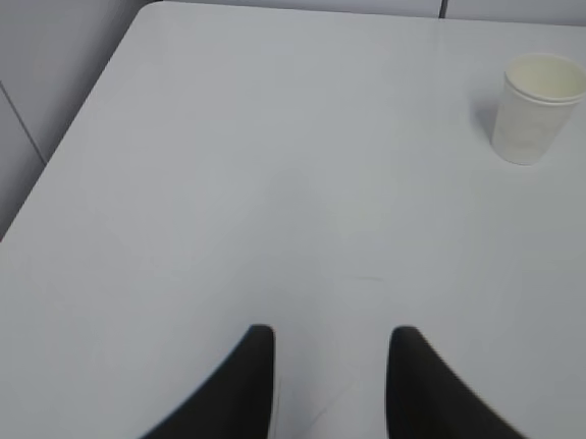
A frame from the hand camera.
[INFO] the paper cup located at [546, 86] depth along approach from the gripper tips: 39 centimetres.
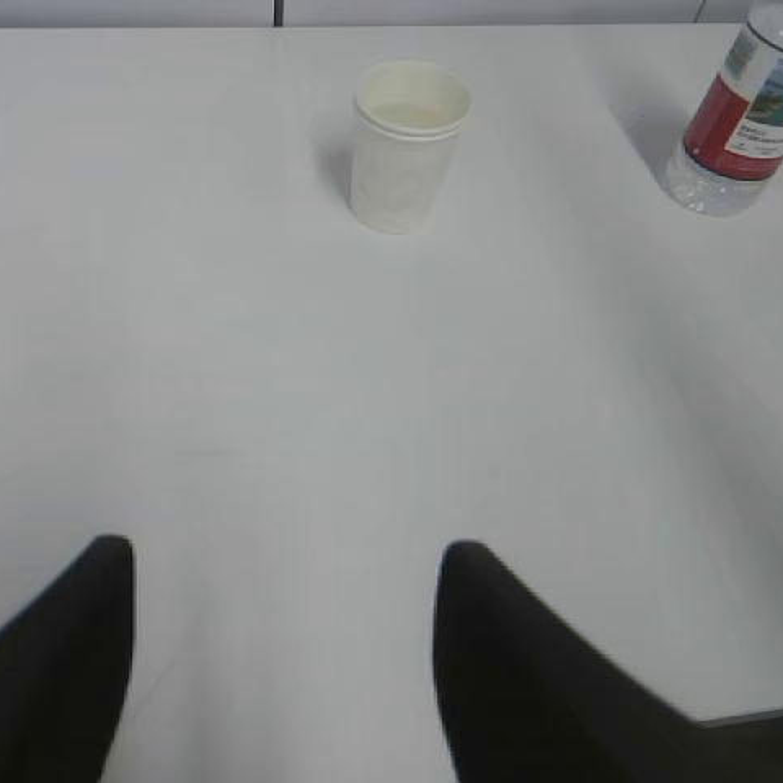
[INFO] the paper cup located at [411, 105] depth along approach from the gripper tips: 43 centimetres.
